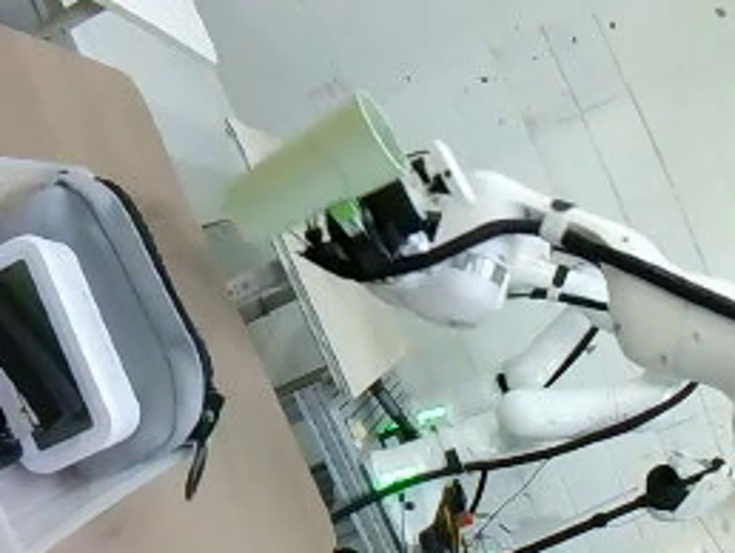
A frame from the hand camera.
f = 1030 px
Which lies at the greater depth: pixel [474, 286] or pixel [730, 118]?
Pixel [730, 118].

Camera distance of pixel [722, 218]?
Approx. 3.38 meters.

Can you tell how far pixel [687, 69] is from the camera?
Approx. 3.38 meters.

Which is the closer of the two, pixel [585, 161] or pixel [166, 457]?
Pixel [166, 457].

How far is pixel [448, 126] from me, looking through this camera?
Approx. 3.55 meters.

